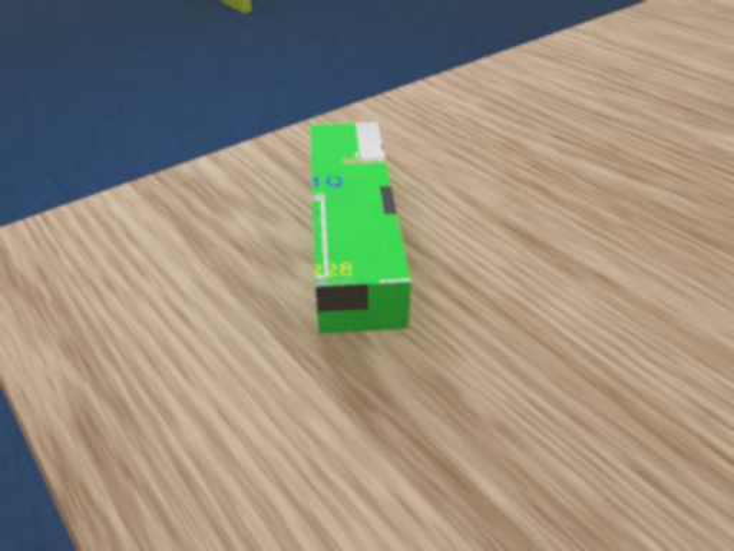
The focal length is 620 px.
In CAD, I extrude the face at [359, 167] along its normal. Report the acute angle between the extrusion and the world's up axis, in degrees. 0°.
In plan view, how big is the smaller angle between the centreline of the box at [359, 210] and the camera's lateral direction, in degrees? 85°.
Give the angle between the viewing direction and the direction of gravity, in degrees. 49°.
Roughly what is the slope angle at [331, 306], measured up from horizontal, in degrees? 90°.
